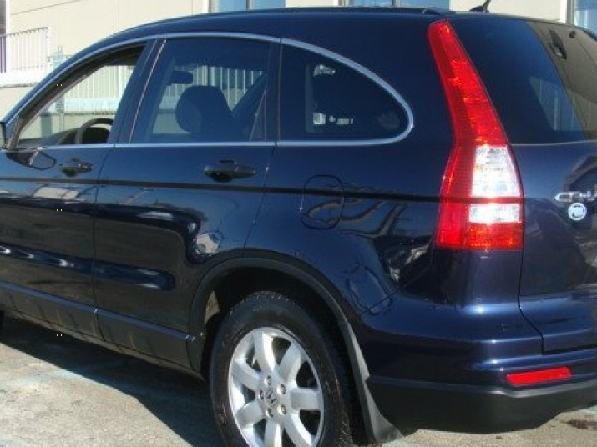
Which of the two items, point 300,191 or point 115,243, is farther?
point 115,243

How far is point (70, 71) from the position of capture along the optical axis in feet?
16.5

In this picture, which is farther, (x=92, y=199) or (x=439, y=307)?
(x=92, y=199)

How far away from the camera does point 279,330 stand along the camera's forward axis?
11.9 ft

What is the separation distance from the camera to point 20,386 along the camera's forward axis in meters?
5.26

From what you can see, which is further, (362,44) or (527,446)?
(527,446)

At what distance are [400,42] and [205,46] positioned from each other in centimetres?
119

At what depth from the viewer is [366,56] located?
11.5 feet

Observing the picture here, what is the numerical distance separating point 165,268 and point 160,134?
0.66 metres

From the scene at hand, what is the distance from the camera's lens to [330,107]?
361 cm

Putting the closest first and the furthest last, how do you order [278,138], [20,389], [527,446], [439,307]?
[439,307], [278,138], [527,446], [20,389]

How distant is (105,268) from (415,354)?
1846 millimetres

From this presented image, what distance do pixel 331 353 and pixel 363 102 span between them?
964 millimetres

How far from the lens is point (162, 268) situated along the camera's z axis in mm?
4070

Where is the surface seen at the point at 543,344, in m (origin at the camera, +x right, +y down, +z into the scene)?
(0.83, 0.41, 3.07)

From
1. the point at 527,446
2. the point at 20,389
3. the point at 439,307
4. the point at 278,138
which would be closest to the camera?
the point at 439,307

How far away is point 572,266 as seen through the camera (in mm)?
3194

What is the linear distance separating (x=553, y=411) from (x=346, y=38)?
1.63 metres

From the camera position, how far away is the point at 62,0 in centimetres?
1824

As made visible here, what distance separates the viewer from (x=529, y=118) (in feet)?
10.6

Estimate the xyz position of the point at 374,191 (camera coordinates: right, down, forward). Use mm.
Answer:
(273, -115, 3258)

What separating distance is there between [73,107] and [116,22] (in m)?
11.4

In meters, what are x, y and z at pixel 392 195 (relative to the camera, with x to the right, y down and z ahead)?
(0.33, -0.10, 3.21)
